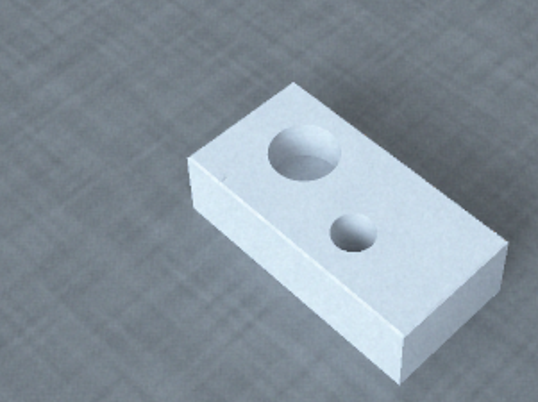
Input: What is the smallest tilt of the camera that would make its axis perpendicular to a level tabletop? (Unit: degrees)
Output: 37 degrees.
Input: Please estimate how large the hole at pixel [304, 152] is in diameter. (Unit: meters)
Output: 0.015 metres.
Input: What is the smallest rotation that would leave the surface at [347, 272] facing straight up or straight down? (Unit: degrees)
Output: 1 degree.
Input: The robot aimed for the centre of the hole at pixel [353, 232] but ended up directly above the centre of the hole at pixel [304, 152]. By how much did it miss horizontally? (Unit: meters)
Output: 0.023 metres.
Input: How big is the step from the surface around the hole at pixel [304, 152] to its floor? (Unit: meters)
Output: 0.010 metres.
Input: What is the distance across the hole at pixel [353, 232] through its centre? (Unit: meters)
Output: 0.009 metres.
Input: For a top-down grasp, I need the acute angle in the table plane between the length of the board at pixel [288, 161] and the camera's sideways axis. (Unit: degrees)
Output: 47 degrees.
